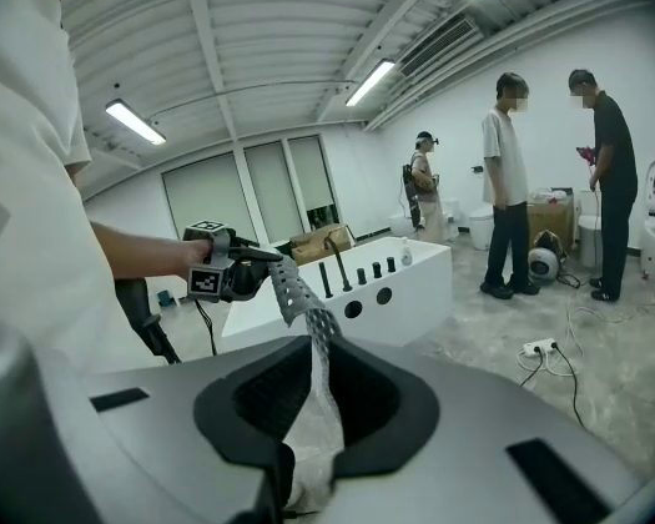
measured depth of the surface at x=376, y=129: 382.1cm
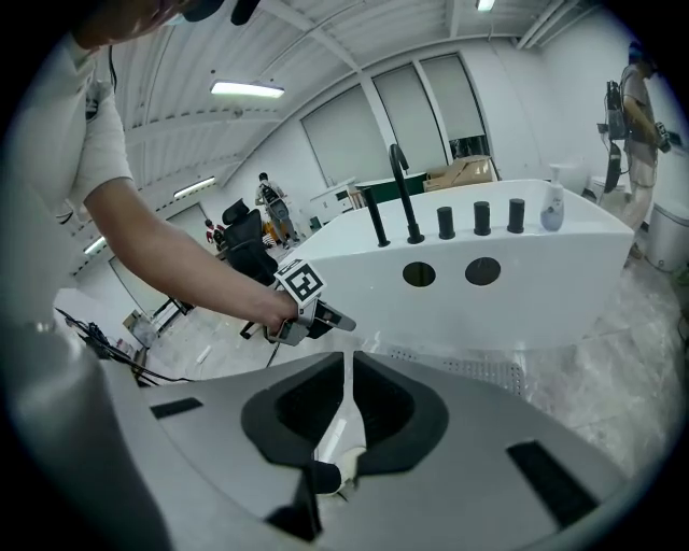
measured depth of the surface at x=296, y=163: 321.7cm
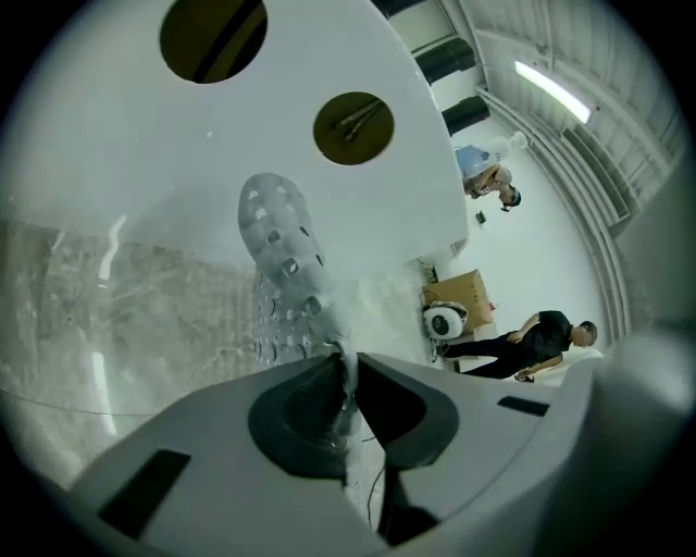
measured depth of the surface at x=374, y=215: 35.4cm
